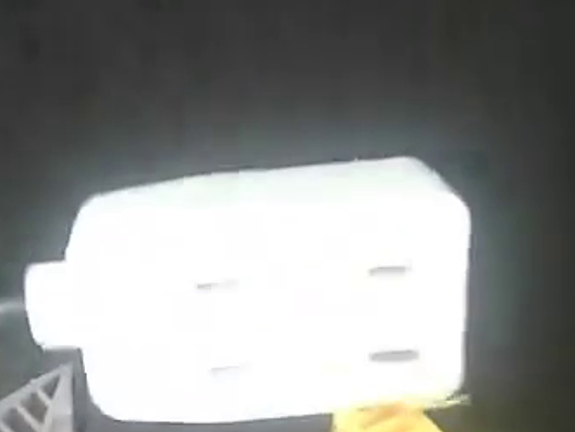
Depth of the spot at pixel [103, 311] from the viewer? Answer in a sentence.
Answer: The spot at pixel [103, 311] has a depth from the camera of 9.6 cm.
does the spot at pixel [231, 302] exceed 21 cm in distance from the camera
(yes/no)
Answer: No.
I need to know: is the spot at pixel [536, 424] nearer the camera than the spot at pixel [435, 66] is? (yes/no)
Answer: No.
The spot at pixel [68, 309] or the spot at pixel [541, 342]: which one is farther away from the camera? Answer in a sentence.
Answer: When the spot at pixel [68, 309] and the spot at pixel [541, 342] are compared by camera distance, the farther is the spot at pixel [541, 342].
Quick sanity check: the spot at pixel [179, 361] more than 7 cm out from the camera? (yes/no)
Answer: Yes.
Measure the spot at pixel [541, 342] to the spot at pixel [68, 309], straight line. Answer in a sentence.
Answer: The Euclidean distance from the spot at pixel [541, 342] to the spot at pixel [68, 309] measures 8.0 cm.
